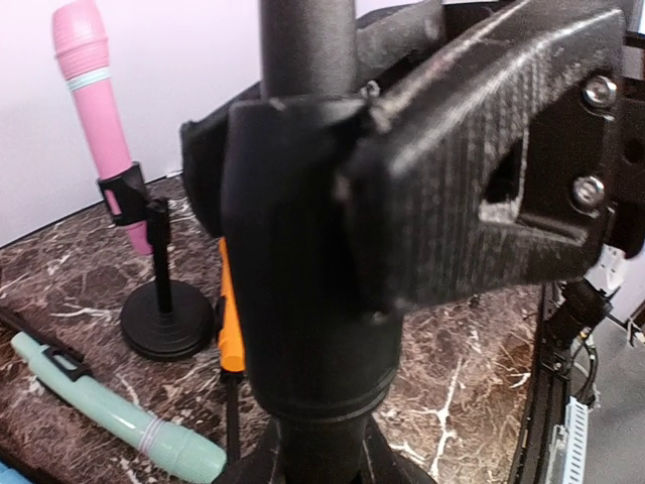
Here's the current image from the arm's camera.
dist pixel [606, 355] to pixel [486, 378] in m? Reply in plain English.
Estimated: 0.345 m.
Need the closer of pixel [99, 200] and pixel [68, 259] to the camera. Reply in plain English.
That would be pixel [68, 259].
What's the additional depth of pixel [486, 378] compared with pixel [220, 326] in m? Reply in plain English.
Estimated 0.073 m.
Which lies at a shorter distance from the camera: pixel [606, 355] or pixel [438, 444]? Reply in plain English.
Pixel [438, 444] is closer to the camera.
